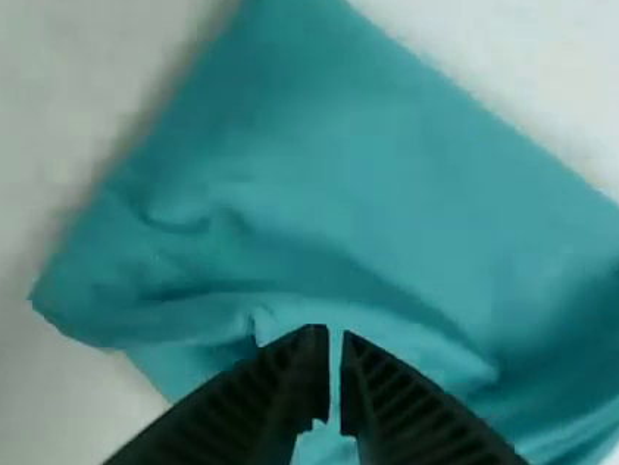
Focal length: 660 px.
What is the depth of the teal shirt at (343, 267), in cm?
20.9
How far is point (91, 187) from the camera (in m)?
0.21
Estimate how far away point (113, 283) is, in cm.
20.8
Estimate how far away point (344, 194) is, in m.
0.21
